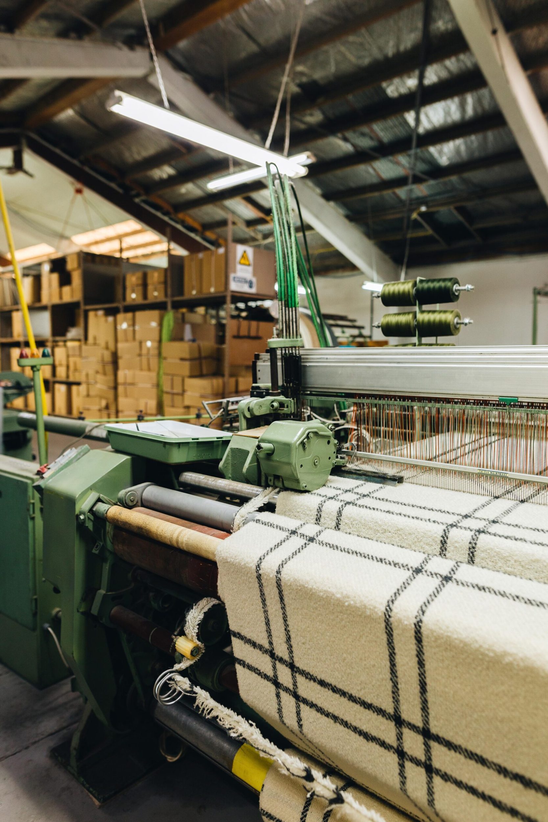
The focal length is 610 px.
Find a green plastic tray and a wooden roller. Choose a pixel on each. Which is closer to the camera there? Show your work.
Green plastic tray: pixel (168, 441), depth ~ 190.2 cm
Wooden roller: pixel (163, 532), depth ~ 162.3 cm
Comparison: 162.3 < 190.2
Closer: wooden roller
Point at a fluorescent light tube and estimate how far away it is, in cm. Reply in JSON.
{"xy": [199, 133], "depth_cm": 308.2}
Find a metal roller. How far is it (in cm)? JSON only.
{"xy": [167, 562], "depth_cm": 166.7}
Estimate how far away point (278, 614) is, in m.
1.291
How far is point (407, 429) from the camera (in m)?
1.882
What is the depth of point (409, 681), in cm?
111.3
